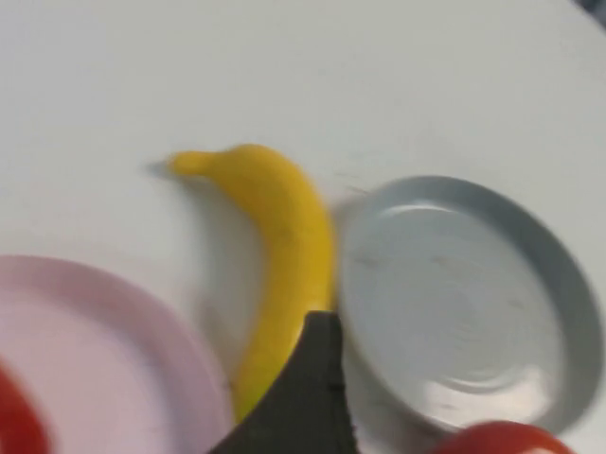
**Question:** depth from camera for the surface at (180, 67)
(Unit: mm) Roughly is fine.
**Answer:** Approx. 411 millimeters.

**Question:** Does the gap between the lens and the surface at (136, 397) exceed 600 millimeters?
**Answer:** No.

**Question:** Depth estimate for the surface at (52, 189), please. (Unit: mm) Roughly is fine.
**Answer:** Approx. 318 millimeters.

**Question:** What is the distance between the camera and the surface at (576, 218) in mm? Roughly is fine.
**Answer:** Approx. 441 millimeters.

**Question:** How far from the camera would you say the surface at (386, 135) is in mm? Roughly is fine.
**Answer:** Approx. 433 millimeters.

**Question:** The surface at (227, 92) closer than 800 millimeters to the lens?
**Answer:** Yes.

**Question:** If I'm looking through this camera, how far away is the surface at (395, 321) in mm? Roughly is fine.
**Answer:** Approx. 331 millimeters.

